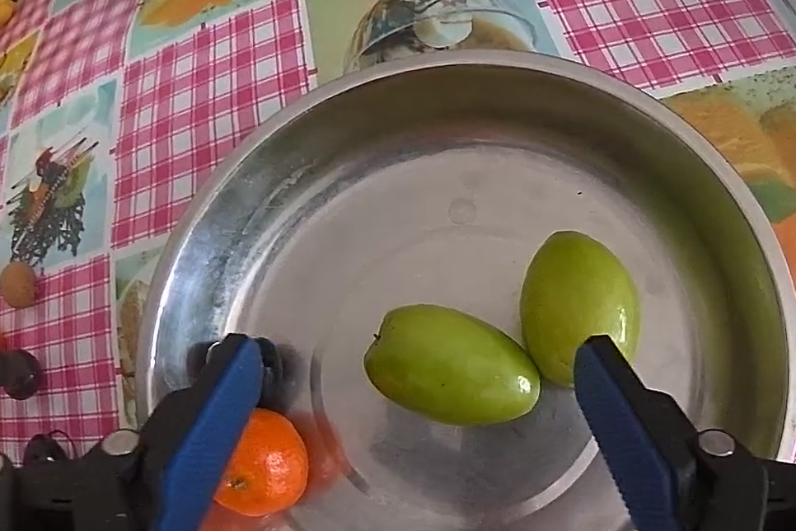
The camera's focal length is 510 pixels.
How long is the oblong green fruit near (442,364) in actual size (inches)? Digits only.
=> 2.1
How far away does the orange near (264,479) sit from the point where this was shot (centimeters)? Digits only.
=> 14.6
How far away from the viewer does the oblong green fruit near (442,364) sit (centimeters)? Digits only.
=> 14.7
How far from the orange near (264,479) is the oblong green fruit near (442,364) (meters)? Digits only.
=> 0.073
